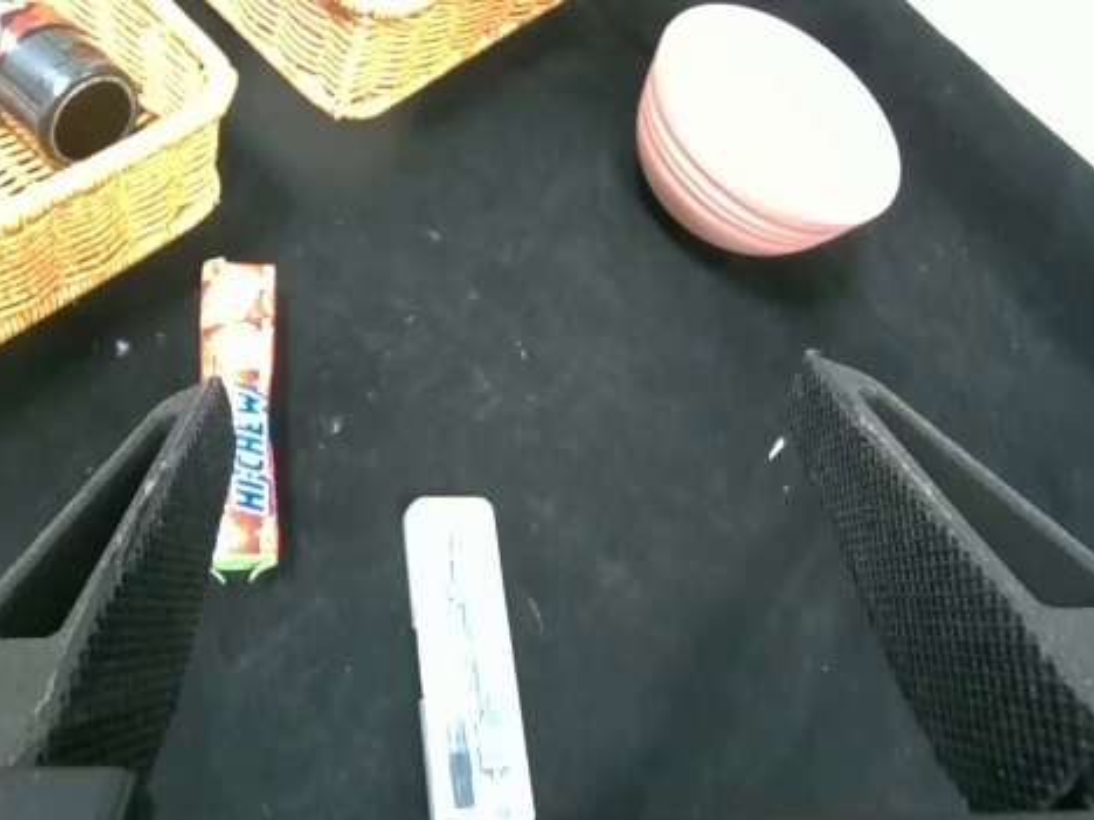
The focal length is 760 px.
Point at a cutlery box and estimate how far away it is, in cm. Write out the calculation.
Pixel: (466, 662)
Opposite edges: (420, 667), (513, 658)
Size in pixels = √((513 − 420)² + (667 − 658)²) = 93 px
Physical size ≈ 3.6 cm
Depth = focal length × physical size / size in pixels = 760 × 3.6 / 93 = 29.4 cm
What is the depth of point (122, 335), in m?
0.304
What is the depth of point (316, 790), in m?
0.255
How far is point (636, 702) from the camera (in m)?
0.305
